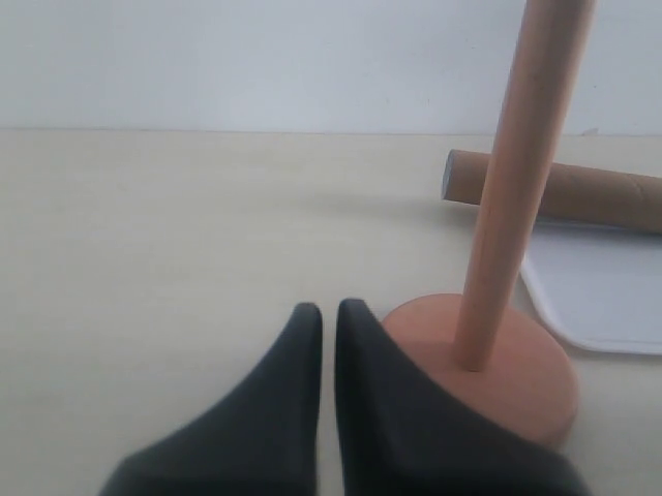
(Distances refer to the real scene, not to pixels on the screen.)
[request] What's the spatial distance between point 28,111 and point 509,256?
[reply] 64.3 cm
[request] how far apart point 517,182 and point 572,424
[reply] 16.1 cm
[request] How far is point 596,146 from point 72,373?
[reply] 62.9 cm
